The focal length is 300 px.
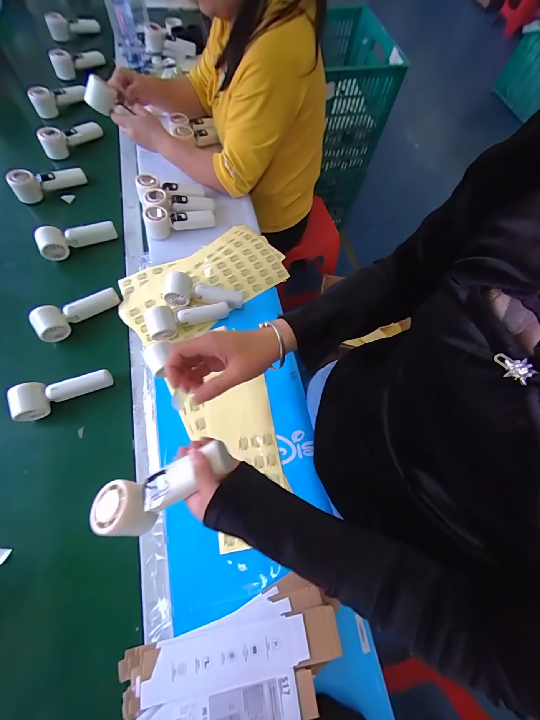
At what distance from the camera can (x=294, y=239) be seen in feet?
3.759

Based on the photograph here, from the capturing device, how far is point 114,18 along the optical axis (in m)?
1.037

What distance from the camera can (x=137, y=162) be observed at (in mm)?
862

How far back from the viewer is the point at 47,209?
787mm

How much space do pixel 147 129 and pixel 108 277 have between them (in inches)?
14.96

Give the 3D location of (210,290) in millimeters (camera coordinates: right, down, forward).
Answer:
(-127, -147, 635)

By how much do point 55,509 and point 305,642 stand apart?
0.448 meters

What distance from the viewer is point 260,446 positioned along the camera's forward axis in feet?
1.843

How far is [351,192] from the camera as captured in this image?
1.648m

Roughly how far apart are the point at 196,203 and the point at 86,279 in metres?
0.343

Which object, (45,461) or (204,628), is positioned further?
(45,461)

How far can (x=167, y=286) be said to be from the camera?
2.045 feet

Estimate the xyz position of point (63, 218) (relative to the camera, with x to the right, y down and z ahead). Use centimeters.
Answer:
(-56.2, -38.3, 81.4)

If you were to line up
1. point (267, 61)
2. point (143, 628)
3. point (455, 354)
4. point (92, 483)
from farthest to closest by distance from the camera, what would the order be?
1. point (267, 61)
2. point (92, 483)
3. point (143, 628)
4. point (455, 354)

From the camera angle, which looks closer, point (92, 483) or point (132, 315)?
point (92, 483)

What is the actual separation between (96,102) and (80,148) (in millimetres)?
169

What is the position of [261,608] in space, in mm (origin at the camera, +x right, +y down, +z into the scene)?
(-12, 369, 445)

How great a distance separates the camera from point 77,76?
1.023 m

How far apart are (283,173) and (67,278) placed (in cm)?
64.3

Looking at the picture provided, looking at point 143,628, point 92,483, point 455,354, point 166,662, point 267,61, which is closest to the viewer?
point 455,354

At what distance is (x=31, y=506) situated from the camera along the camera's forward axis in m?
0.510

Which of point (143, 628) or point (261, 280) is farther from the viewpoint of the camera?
point (261, 280)

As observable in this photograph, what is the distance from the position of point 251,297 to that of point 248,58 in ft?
1.601
